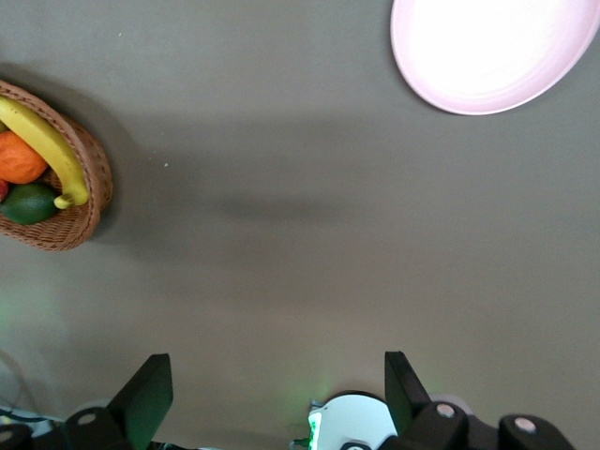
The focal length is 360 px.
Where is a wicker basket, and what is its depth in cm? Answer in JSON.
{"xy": [69, 229], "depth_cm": 57.9}
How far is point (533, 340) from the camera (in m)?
0.52
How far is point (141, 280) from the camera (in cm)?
64.4
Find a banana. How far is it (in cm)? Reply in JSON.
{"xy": [28, 126], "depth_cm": 49.9}
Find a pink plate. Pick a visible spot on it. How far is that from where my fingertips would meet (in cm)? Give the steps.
Where the fingertips would meet: pixel (278, 358), depth ≈ 16.4 cm
Pink plate: pixel (475, 56), depth ≈ 39.6 cm
Ahead = object depth - fingertip depth = 39.6 - 16.4 = 23.2 cm
Right of the fingertips ≈ 20.2 cm
Down from the fingertips ≈ -24.7 cm
Total distance = √(ahead² + right² + down²) = √(23.2² + 20.2² + (-24.7)²) = 39.5 cm
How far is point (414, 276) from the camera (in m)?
0.52
